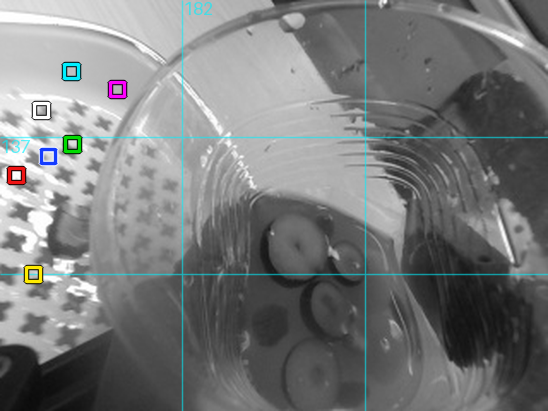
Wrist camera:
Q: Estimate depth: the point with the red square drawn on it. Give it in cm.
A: 14.6 centimetres
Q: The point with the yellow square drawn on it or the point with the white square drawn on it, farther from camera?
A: The point with the white square drawn on it
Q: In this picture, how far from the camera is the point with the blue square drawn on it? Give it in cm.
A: 15.5 centimetres
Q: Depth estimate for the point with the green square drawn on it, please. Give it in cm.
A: 16.2 centimetres
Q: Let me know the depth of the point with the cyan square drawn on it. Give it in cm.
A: 16.5 centimetres
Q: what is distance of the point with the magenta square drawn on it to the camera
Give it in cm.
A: 17.4 centimetres
